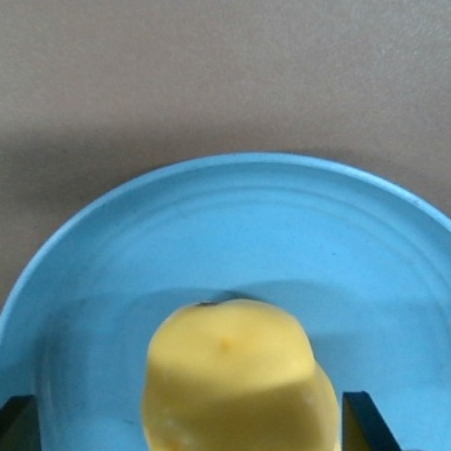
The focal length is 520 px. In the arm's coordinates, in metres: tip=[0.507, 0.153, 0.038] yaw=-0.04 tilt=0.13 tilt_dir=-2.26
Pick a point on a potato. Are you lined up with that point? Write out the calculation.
Potato: at (243, 420)
Spot straight below the gripper: (191, 410)
Error right in the picture ≈ 0.018 m
Error up in the picture ≈ 0.006 m
Picture right, in the arm's axes = (cos(yaw), sin(yaw)) = (cos(-0.04), sin(-0.04)) = (0.999, -0.040)
Picture up, in the arm's axes = (-sin(yaw), cos(yaw)) = (0.040, 0.999)
Move = error right × picture right + error up × picture up = 0.018 × (0.999, -0.040) + 0.006 × (0.040, 0.999) = (0.018, 0.005) m
Target = tip + move = (0.507, 0.153) + (0.018, 0.005) = (0.525, 0.158) m
Length of the move = √(0.018² + 0.005²) = 0.019 m
Lined up (within 0.02 m)? 0.019 < 0.02, so yes
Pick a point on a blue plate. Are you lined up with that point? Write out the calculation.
Blue plate: at (436, 287)
Spot straight below the gripper: (191, 410)
Error right in the picture ≈ 0.083 m
Error up in the picture ≈ 0.033 m
Picture right, in the arm's axes = (cos(yaw), sin(yaw)) = (cos(-0.04), sin(-0.04)) = (0.999, -0.040)
Picture up, in the arm's axes = (-sin(yaw), cos(yaw)) = (0.040, 0.999)
Move = error right × picture right + error up × picture up = 0.083 × (0.999, -0.040) + 0.033 × (0.040, 0.999) = (0.084, 0.030) m
Target = tip + move = (0.507, 0.153) + (0.084, 0.030) = (0.591, 0.183) m
Length of the move = √(0.084² + 0.030²) = 0.089 m
Lined up (within 0.02 m)? 0.089 ≥ 0.02, so no
